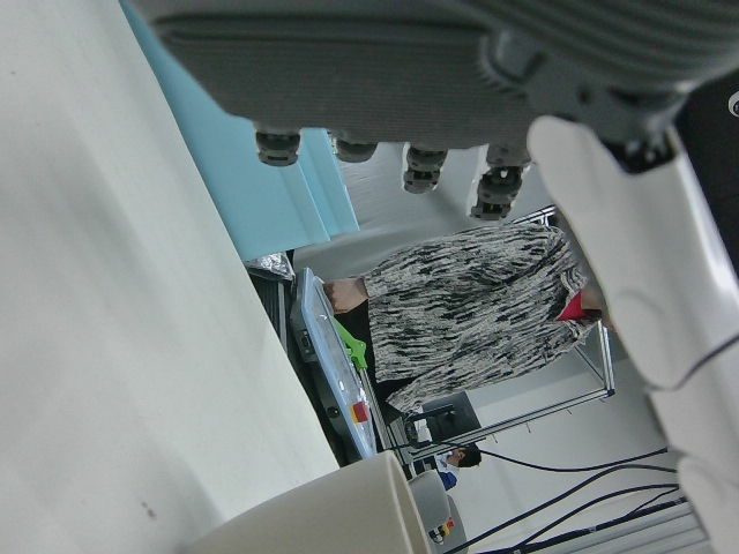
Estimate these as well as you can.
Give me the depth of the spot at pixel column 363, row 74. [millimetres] 77 millimetres.
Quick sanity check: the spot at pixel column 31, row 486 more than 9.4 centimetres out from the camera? Yep.
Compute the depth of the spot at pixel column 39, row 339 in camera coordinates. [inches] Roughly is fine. 6 inches.
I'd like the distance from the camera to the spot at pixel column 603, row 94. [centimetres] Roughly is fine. 7 centimetres.
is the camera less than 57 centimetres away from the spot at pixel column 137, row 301 Yep.
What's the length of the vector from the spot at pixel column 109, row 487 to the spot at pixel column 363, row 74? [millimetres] 161 millimetres.
